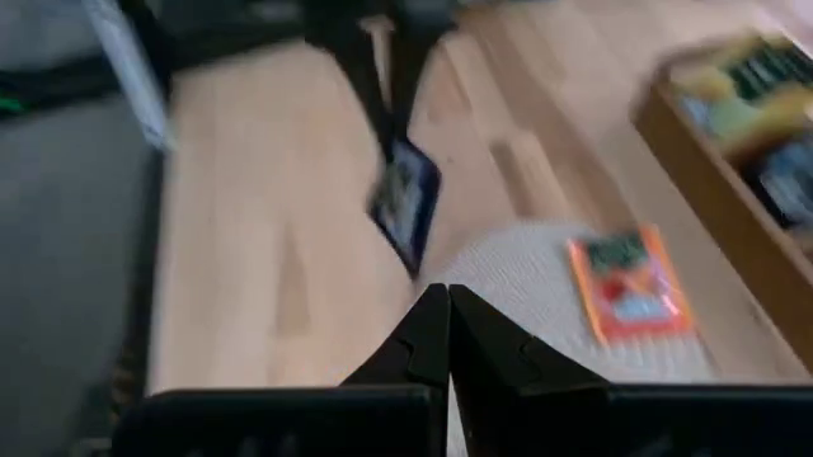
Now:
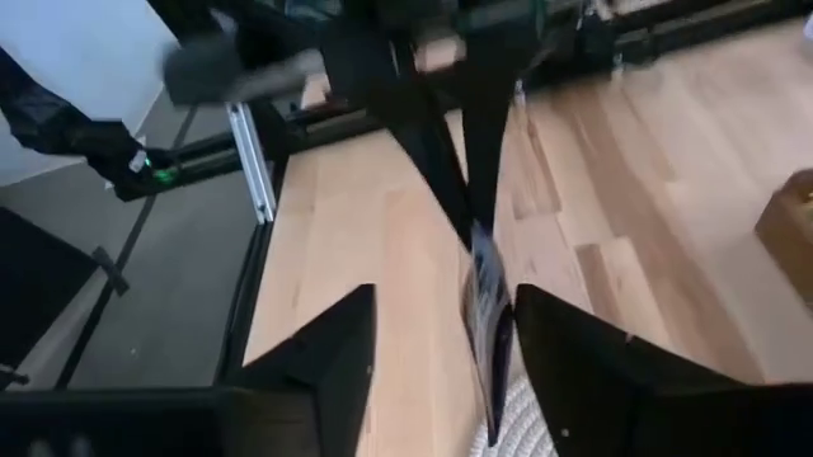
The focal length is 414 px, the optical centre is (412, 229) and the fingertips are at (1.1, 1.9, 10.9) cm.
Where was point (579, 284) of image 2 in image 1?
[495, 175]
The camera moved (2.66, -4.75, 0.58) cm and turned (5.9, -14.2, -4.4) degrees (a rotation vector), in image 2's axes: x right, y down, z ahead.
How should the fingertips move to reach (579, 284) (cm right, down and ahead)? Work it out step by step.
In image 1: (495, 175)
Lens distortion: small
Without the rotation = (495, 175) rotated by (-5.9, 14.2, 4.4) degrees = (611, 226)
Shift in y = 226 − 284 = -58 px
Pixels from centre = 226 − 229 = -3 px
Depth = (focal length × move down − pixels from centre × move ahead) ÷ shift = (414 × (-4.75) − (-3) × 0.58) ÷ (-58) = (-1966.5 − (-1.74)) ÷ (-58) = -1964.76 ÷ (-58) = 33.9 cm
Right of the camera = (x − centre x) × depth ÷ focal length = (579 − 412) × 33.9 ÷ 414 = 13.7 cm
Down from the camera = (y − centre y) × depth ÷ focal length = (284 − 229) × 33.9 ÷ 414 = 4.5 cm
From the fingertips = (right, down, depth) − fingertips = (13.7, 4.5, 33.9) − (1.1, 1.9, 10.9) = (12.6, 2.6, 23.0) cm
Would the fingertips close on that exact spot? no
